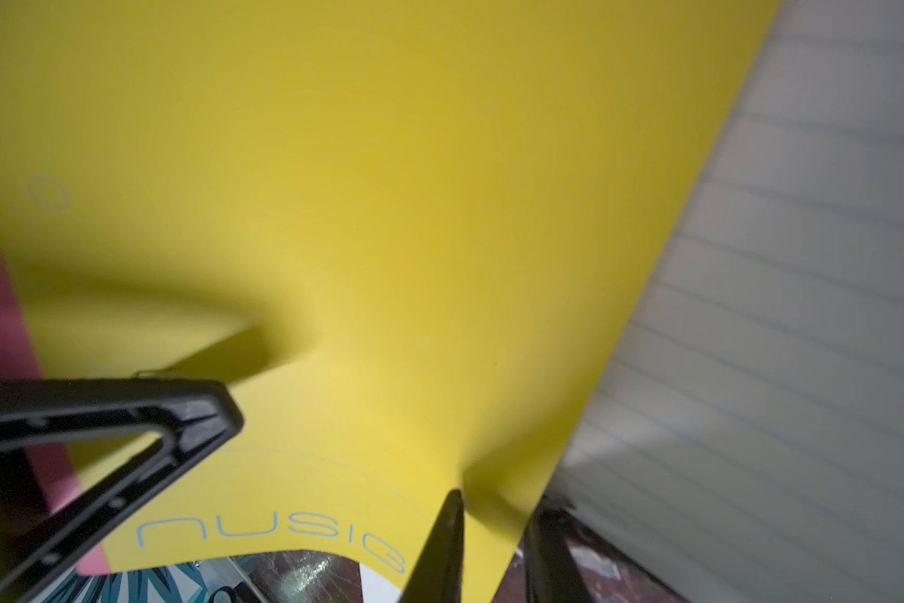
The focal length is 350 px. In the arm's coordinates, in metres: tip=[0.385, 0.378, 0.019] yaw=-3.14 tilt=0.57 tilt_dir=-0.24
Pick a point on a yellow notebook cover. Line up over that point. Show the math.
Yellow notebook cover: at (377, 242)
Going straight down, the gripper lands at: (493, 507)
Offset right in the picture ≈ -0.016 m
Offset up in the picture ≈ 0.068 m
Picture right, in the arm's axes = (cos(yaw), sin(yaw)) = (cos(-3.14), sin(-3.14)) = (-1.000, -0.002)
Picture up, in the arm's axes = (-sin(yaw), cos(yaw)) = (0.002, -1.000)
Move = offset right × picture right + offset up × picture up = -0.016 × (-1.000, -0.002) + 0.068 × (0.002, -1.000) = (0.016, -0.068) m
Target = tip + move = (0.385, 0.378) + (0.016, -0.068) = (0.401, 0.310) m
Length of the move = √(0.016² + (-0.068)²) = 0.070 m
Lined up before the move (within 0.02 m)? 0.070 ≥ 0.02, so no
